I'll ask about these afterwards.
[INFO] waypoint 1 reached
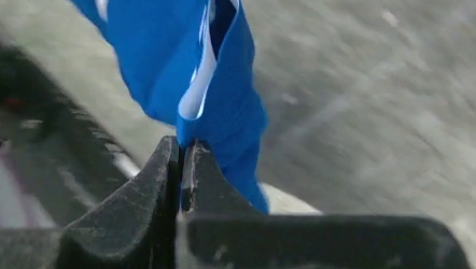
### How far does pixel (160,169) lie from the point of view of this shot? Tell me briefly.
Around 0.114 m.

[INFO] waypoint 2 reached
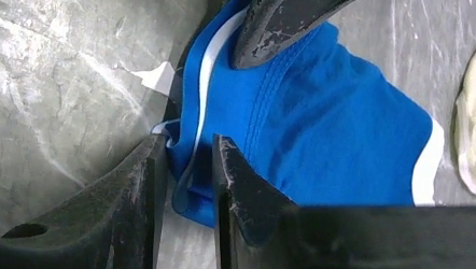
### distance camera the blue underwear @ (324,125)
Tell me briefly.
Depth: 0.199 m.

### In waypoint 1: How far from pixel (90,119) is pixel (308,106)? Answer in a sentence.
It comes to 0.238 m.

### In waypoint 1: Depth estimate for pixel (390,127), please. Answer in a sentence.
The camera is 0.331 m from pixel (390,127).

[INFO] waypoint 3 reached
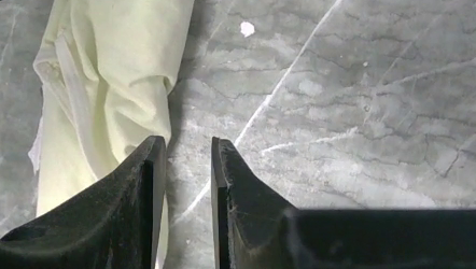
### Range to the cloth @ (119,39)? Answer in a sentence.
I'd say 0.214 m.

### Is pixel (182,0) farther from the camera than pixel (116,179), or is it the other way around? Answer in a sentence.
Pixel (182,0) lies farther out.

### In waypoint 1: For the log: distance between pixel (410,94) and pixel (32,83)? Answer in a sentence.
That's roughly 0.398 m.

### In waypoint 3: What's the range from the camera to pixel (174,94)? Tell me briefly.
About 0.237 m.

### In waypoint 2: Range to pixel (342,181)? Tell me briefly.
Around 0.220 m.

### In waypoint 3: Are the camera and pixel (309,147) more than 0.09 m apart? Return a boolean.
True

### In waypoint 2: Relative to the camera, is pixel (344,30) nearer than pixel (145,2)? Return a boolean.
False

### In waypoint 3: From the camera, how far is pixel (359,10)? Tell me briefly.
0.193 m.

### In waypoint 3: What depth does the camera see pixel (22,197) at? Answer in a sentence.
Pixel (22,197) sits about 0.297 m away.

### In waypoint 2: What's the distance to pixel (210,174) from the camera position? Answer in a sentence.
It's 0.156 m away.

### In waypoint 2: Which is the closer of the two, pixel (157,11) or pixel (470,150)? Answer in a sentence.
Pixel (157,11) sits closer.

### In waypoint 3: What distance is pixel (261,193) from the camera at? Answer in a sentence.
I'd estimate 0.099 m.

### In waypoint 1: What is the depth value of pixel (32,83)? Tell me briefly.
About 0.512 m.

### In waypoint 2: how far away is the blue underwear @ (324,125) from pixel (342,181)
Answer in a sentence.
The distance is about 0.035 m.

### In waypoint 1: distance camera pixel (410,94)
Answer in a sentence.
The camera is 0.323 m from pixel (410,94).

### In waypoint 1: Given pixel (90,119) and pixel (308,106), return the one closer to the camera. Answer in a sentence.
Pixel (308,106) is nearer the lens.

